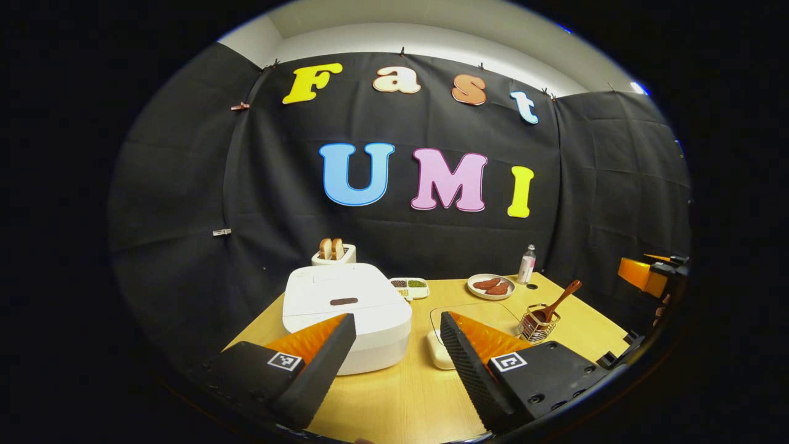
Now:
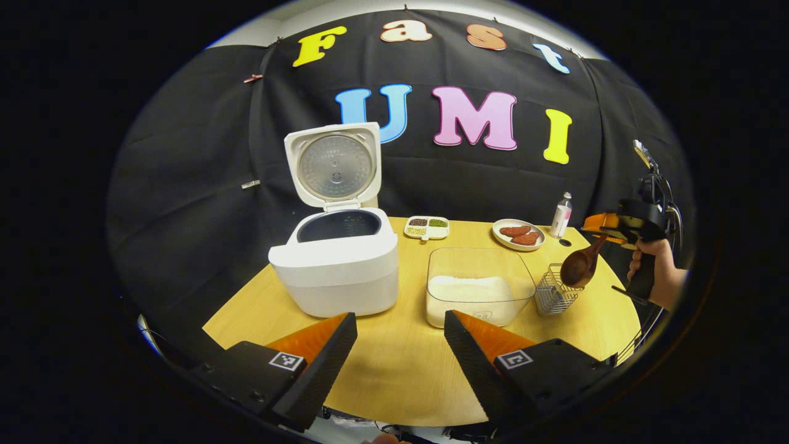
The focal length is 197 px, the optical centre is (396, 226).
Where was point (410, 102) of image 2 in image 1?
[391, 163]
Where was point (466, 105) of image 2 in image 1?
[442, 168]
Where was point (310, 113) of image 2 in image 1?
[291, 162]
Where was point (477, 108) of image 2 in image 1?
[452, 172]
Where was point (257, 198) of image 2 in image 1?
[228, 249]
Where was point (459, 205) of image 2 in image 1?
[432, 266]
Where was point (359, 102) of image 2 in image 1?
[343, 158]
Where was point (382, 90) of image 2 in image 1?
[367, 148]
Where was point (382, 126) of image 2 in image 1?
[363, 187]
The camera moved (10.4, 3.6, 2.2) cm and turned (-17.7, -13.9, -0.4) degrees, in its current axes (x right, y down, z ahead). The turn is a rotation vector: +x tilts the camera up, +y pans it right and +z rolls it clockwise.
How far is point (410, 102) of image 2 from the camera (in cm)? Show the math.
Same point in image 1: (391, 163)
Lens distortion: too large to triangulate
Depth by eye ~ 63.6 cm
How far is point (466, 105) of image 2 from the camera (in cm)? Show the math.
Same point in image 1: (442, 168)
Lens distortion: too large to triangulate
Depth by eye ~ 59.2 cm
